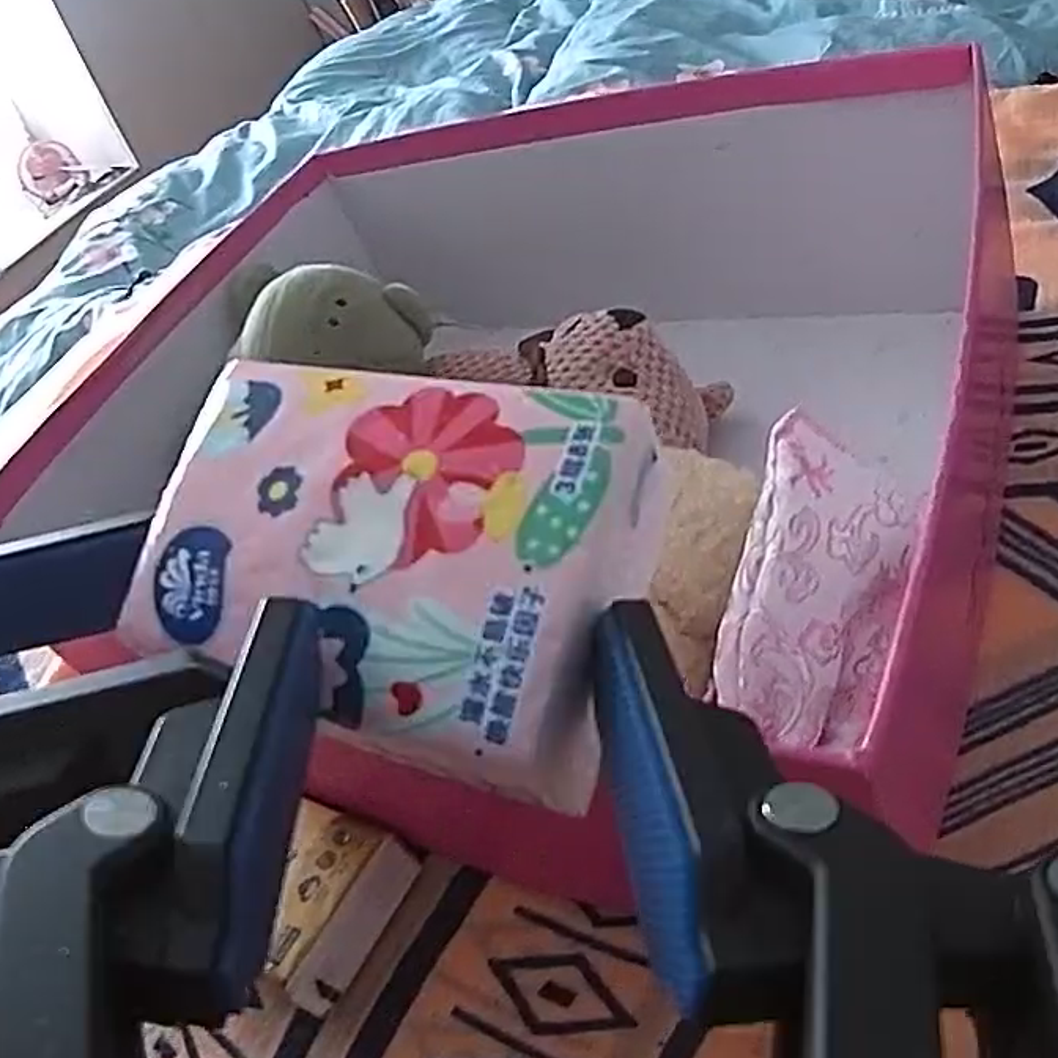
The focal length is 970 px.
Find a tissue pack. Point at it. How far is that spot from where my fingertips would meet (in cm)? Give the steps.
Where the fingertips would meet: pixel (456, 655), depth ≈ 12.9 cm
Tissue pack: pixel (394, 532), depth ≈ 13.0 cm
Forward = object depth - fingertip depth = 13.0 - 12.9 = 0.1 cm
Right of the fingertips ≈ -0.8 cm
Down from the fingertips ≈ -1.7 cm
Total distance = sqrt(forward^2 + right^2 + down^2) = sqrt(0.1^2 + (-0.8)^2 + (-1.7)^2) = 1.9 cm
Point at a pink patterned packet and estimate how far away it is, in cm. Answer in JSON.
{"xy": [819, 595], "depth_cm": 19.8}
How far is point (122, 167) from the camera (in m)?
2.53
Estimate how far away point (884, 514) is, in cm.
20.3
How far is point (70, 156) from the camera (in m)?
2.56
